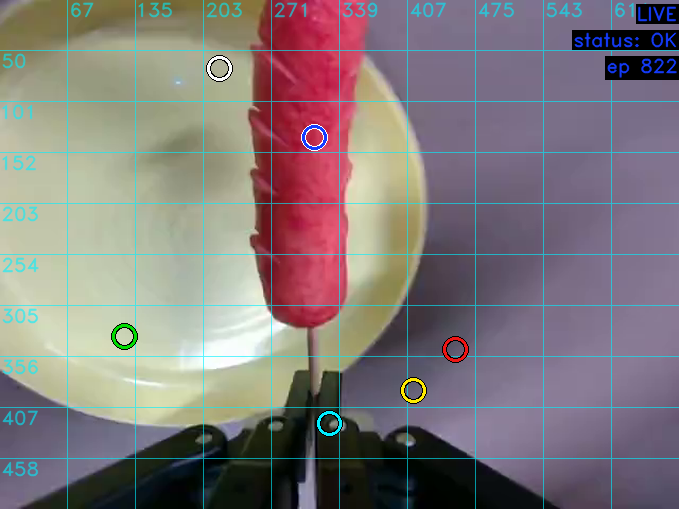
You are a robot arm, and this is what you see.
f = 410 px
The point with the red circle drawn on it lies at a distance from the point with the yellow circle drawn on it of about 1.4 in.
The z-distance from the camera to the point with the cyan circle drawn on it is 4.4 in.
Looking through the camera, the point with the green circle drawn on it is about 6.9 in away.
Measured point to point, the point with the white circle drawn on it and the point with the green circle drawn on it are 4.6 in apart.
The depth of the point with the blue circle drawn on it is 3.9 in.
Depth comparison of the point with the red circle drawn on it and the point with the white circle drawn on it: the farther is the point with the red circle drawn on it.
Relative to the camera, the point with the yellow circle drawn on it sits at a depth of 9.5 in.
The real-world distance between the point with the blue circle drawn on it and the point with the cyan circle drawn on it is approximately 3.0 in.
